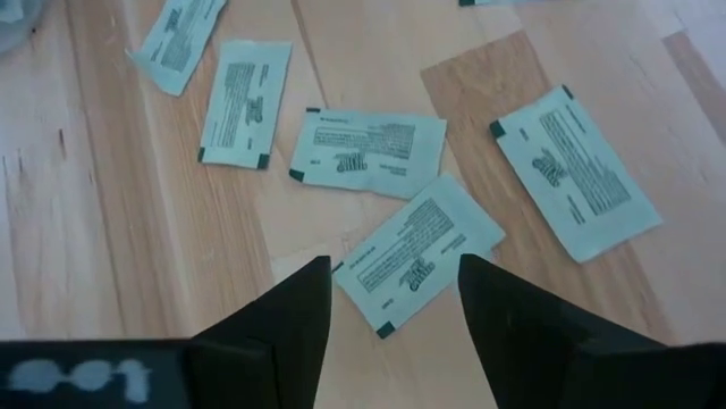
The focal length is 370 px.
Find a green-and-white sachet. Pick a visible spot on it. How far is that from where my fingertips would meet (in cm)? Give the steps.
Where the fingertips would meet: pixel (399, 272), depth ≈ 11.0 cm
Green-and-white sachet: pixel (241, 124), depth ≈ 16.9 cm
Ahead = object depth - fingertip depth = 16.9 - 11.0 = 5.9 cm
Right of the fingertips ≈ -6.7 cm
Down from the fingertips ≈ -5.8 cm
Total distance = sqrt(ahead^2 + right^2 + down^2) = sqrt(5.9^2 + (-6.7)^2 + (-5.8)^2) = 10.6 cm
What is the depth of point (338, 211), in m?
0.156
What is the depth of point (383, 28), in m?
0.166
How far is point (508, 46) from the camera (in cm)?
15.4
